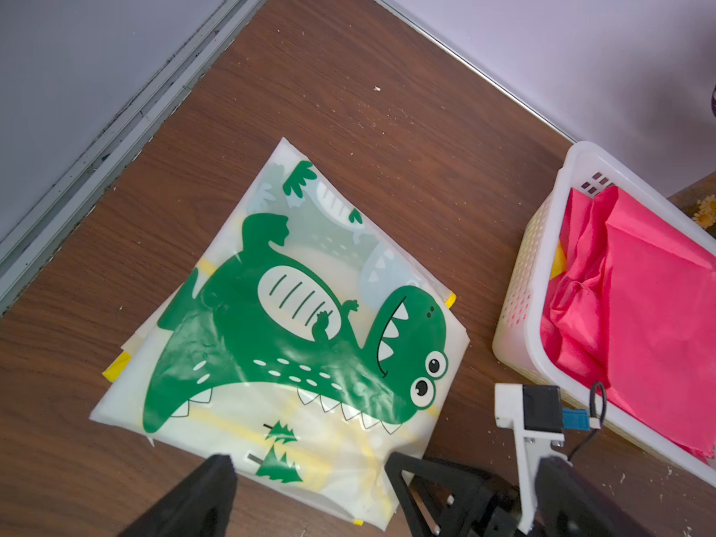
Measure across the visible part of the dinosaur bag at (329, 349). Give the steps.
Physical size ≈ 22.7 cm
Edge pixels: (187, 279), (442, 404)
Size in pixels = sqrt((442 - 187)^2 + (404 - 279)^2) = 284 px
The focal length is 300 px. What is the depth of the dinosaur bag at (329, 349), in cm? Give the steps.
Distance from the camera = focal length * physical size / size in pixels = 300 * 22.7 / 284 = 24.0 cm
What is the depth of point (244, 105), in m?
0.33
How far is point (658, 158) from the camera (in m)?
0.51
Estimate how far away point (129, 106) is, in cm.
31.2
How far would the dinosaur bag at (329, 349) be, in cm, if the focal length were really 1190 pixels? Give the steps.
Distance from the camera = focal length * physical size / size in pixels = 1190 * 22.7 / 284 = 95.1 cm
